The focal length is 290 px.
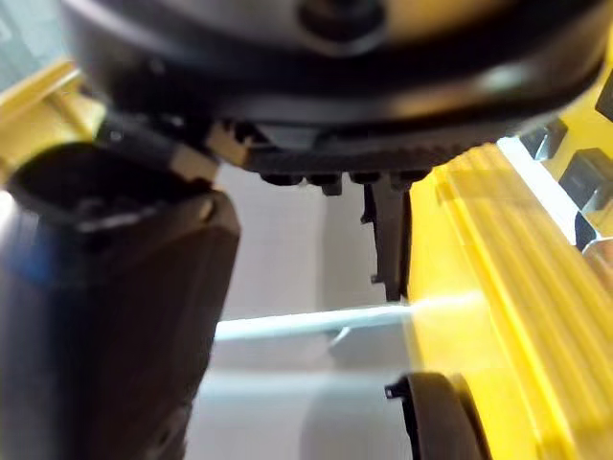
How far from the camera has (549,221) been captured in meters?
0.119

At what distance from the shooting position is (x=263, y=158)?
0.204 ft

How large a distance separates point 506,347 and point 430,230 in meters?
0.091

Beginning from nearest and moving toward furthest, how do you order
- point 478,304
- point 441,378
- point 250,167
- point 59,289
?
point 59,289
point 250,167
point 478,304
point 441,378

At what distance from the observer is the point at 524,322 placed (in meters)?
0.104

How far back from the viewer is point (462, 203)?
143mm

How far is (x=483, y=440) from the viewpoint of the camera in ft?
0.520

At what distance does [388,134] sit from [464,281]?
0.364ft

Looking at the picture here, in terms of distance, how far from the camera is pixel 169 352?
0.185 ft

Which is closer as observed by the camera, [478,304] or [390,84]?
[390,84]

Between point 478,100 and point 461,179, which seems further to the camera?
point 461,179

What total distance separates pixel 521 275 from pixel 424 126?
9.0cm

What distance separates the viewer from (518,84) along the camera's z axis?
5.2 cm

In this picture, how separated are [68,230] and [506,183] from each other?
163 millimetres

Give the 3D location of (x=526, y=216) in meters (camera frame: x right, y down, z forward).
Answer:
(0.089, -0.008, 0.123)

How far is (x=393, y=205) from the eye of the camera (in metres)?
0.224

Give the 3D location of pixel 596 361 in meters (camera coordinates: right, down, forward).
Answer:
(0.091, 0.040, 0.092)

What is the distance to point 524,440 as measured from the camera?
105 millimetres

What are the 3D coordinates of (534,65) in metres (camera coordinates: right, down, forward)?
(0.038, -0.029, 0.050)

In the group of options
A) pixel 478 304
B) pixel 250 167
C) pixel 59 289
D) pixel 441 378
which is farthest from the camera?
pixel 441 378

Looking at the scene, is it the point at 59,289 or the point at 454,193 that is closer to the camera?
the point at 59,289

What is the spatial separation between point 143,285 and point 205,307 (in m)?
0.018

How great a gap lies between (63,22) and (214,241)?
44 millimetres
